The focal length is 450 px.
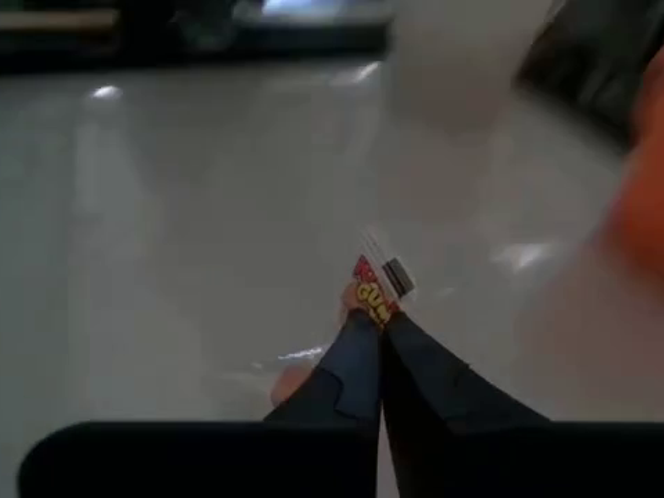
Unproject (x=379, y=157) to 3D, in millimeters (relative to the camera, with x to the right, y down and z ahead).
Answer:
(36, -70, 342)

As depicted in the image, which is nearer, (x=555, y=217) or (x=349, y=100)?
(x=555, y=217)

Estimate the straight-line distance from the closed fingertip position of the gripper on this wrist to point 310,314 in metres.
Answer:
0.122

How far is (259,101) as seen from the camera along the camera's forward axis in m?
0.391

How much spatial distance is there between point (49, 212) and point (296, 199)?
5.85 inches

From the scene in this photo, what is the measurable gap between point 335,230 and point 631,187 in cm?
18.1

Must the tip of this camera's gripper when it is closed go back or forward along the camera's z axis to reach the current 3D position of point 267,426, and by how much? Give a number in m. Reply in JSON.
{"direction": "back", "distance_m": 0.074}

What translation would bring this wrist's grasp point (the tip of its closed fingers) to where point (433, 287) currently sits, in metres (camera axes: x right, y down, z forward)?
(0.045, 0.002, 0.140)

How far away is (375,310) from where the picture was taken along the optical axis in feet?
0.342

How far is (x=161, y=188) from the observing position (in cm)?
29.2

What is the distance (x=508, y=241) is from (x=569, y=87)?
10.04 inches

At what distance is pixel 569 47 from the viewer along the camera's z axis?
47.7 centimetres

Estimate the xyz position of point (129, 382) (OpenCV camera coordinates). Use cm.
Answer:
(-8.8, 5.8, 19.4)

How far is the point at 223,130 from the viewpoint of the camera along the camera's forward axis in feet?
1.153

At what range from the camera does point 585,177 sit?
34.4cm

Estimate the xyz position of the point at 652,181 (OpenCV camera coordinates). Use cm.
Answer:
(17.9, -3.7, 24.6)

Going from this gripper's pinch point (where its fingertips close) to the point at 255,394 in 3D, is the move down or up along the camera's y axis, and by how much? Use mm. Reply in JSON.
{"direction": "down", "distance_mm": 45}

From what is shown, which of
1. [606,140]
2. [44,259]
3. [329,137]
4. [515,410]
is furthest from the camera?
[606,140]

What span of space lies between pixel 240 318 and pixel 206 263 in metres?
0.043

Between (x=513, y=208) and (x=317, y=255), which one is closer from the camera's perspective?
(x=317, y=255)

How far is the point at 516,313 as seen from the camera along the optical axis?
0.240 metres

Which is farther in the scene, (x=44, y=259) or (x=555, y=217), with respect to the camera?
(x=555, y=217)

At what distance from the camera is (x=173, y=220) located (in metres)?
0.271

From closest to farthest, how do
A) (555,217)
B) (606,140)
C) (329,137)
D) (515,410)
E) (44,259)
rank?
(515,410) < (44,259) < (555,217) < (329,137) < (606,140)

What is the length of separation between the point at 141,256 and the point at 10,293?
63mm

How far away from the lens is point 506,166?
0.347m

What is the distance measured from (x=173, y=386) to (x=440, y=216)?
0.191 meters
